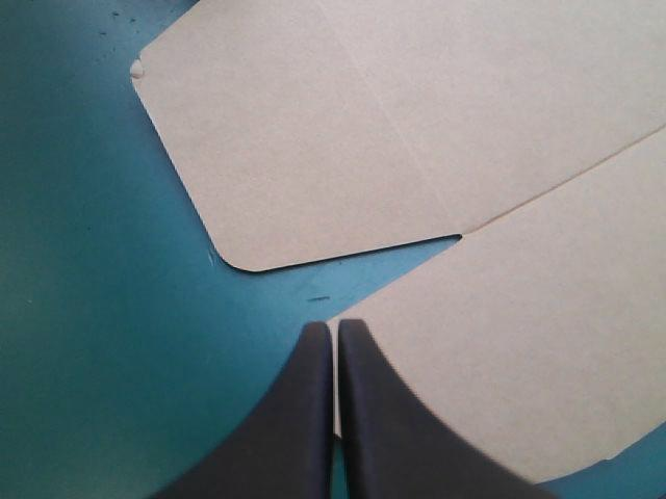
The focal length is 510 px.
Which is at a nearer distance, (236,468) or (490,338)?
(236,468)

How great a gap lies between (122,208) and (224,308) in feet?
0.23

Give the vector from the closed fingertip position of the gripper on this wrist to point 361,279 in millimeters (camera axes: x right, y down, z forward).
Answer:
(13, -7, 106)

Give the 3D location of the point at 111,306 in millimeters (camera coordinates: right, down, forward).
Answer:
(-94, 36, 224)

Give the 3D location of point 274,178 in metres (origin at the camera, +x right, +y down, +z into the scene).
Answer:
(-0.026, -0.022, 0.242)

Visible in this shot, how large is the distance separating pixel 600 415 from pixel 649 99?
0.15m

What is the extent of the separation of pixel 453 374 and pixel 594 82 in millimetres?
160

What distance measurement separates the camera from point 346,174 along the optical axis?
9.54 inches

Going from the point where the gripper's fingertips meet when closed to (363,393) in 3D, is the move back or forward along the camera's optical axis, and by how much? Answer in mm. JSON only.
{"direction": "back", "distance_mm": 36}

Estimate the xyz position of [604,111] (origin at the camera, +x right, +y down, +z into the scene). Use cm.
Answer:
(13.2, -5.4, 25.0)

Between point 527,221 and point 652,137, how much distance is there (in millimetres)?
76

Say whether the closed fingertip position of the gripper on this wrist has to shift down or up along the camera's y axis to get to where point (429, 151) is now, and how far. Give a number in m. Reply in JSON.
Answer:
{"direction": "up", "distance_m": 0.066}

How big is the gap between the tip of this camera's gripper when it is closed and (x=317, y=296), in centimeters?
10.4

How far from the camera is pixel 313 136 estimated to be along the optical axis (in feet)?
0.82

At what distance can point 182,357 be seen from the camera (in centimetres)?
21.6

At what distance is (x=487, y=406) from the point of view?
0.21 meters

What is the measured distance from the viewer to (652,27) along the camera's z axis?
266mm

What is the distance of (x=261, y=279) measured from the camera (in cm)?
22.7

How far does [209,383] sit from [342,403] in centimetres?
12.6

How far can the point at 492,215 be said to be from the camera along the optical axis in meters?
0.23

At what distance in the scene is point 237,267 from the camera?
22.9cm

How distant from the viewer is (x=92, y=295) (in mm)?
226

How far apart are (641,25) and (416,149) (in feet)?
0.45

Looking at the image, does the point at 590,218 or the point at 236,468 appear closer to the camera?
the point at 236,468

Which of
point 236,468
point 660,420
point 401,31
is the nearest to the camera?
point 236,468

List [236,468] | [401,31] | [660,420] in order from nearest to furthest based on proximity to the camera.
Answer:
[236,468], [660,420], [401,31]
